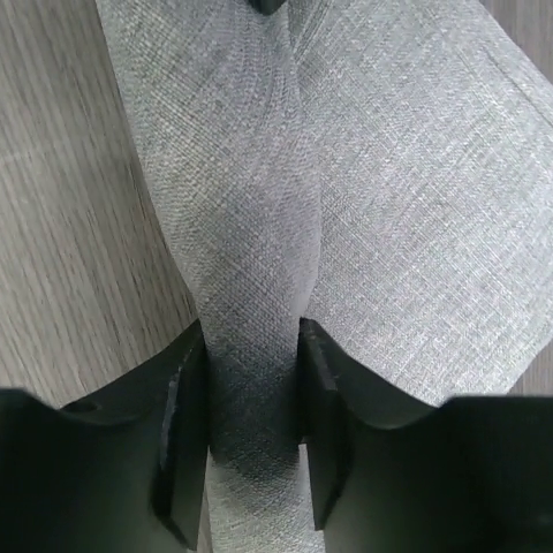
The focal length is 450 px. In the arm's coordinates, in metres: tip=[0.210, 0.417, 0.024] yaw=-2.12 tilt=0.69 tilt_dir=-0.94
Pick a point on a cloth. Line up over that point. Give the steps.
Cloth: pixel (366, 167)
Going straight down, the gripper lands at: (255, 330)
Offset right in the image ≈ 0.039 m
Offset up in the image ≈ 0.053 m
Image right, in the arm's axes = (cos(yaw), sin(yaw)) = (cos(-2.12), sin(-2.12)) = (-0.522, -0.853)
Image up, in the arm's axes = (-sin(yaw), cos(yaw)) = (0.853, -0.522)
Move = offset right × image right + offset up × image up = 0.039 × (-0.522, -0.853) + 0.053 × (0.853, -0.522) = (0.025, -0.061) m
Goal = tip + move = (0.210, 0.417) + (0.025, -0.061) = (0.235, 0.356) m
Distance to move = √(0.025² + (-0.061)²) = 0.066 m
Lined up already (within 0.02 m)? 0.066 ≥ 0.02, so no
